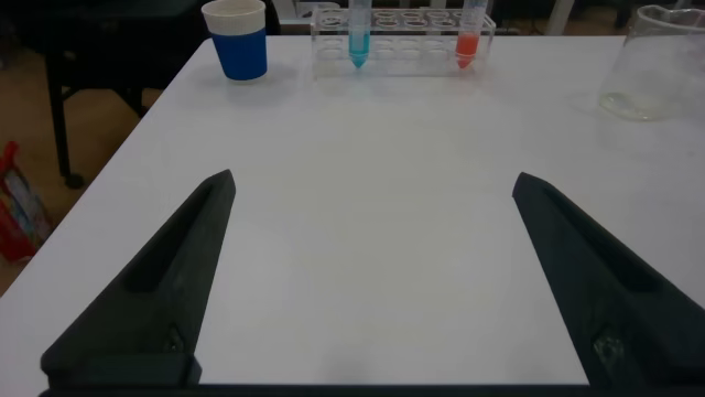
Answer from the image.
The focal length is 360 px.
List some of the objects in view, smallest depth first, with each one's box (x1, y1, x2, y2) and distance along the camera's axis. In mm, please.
- glass beaker: [599, 6, 705, 120]; 367 mm
- blue and white cup: [202, 0, 268, 82]; 424 mm
- tube with blue liquid: [348, 0, 371, 68]; 446 mm
- tube with red liquid: [456, 0, 488, 69]; 453 mm
- clear plastic tube rack: [311, 9, 496, 77]; 585 mm
- black office chair: [2, 0, 208, 189]; 945 mm

